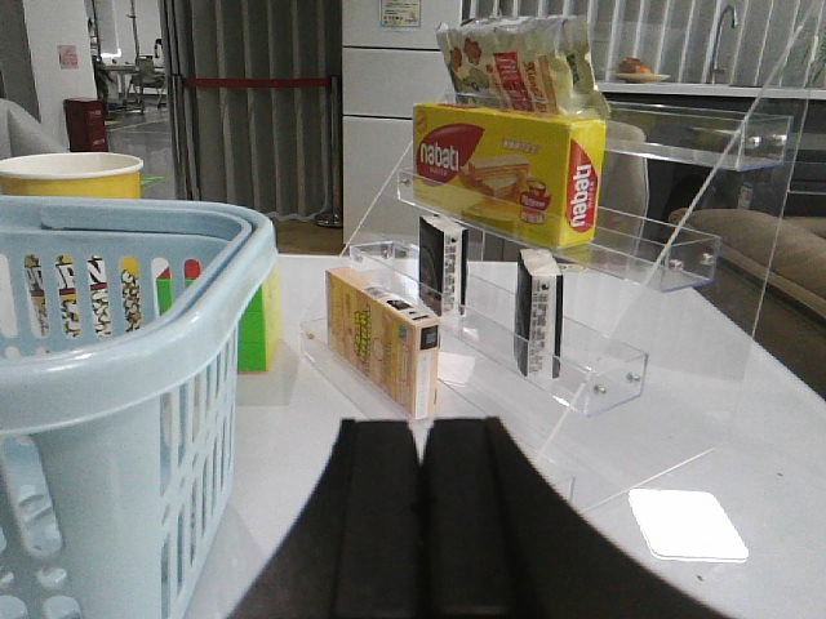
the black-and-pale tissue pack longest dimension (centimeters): 8.2
